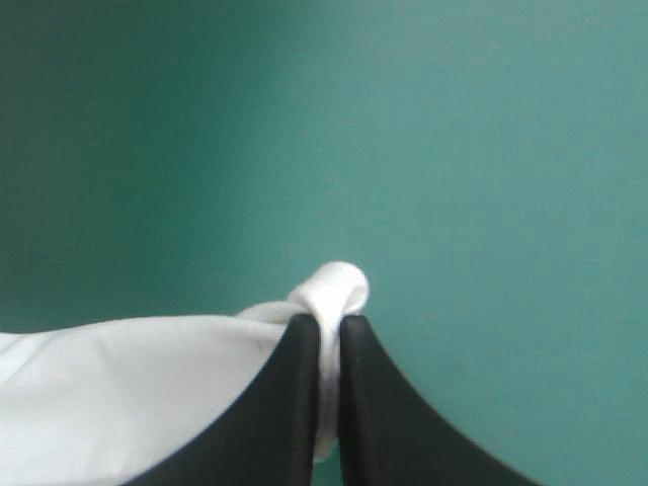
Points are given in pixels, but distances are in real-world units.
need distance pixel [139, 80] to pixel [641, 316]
about 0.307 metres
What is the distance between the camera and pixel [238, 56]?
about 0.313 metres
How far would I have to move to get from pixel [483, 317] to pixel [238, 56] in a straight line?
about 0.210 metres
